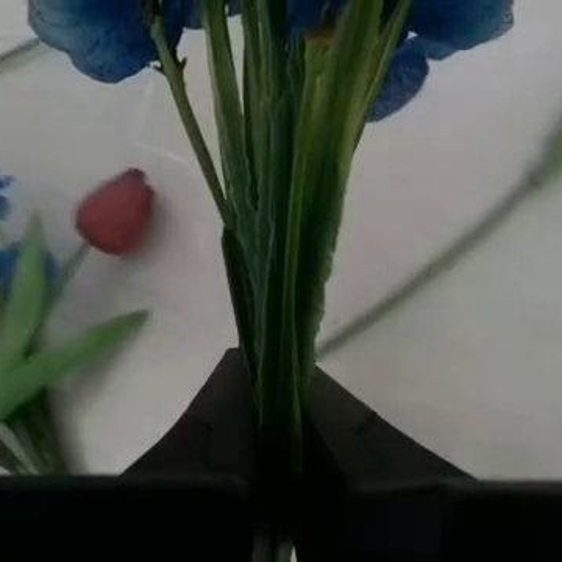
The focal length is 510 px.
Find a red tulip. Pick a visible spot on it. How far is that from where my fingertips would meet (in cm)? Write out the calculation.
Where the fingertips would meet: pixel (267, 370), depth ~ 10.9 cm
Red tulip: pixel (114, 209), depth ~ 24.8 cm
Ahead = object depth - fingertip depth = 24.8 - 10.9 = 13.9 cm
Right of the fingertips ~ -6.1 cm
Down from the fingertips ~ -5.5 cm
Straight-line distance = sqrt(ahead**2 + right**2 + down**2) = sqrt(13.9**2 + (-6.1)**2 + (-5.5)**2) = 16.1 cm
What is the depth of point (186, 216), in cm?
26.5
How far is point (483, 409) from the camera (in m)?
0.196
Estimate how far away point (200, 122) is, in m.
0.277
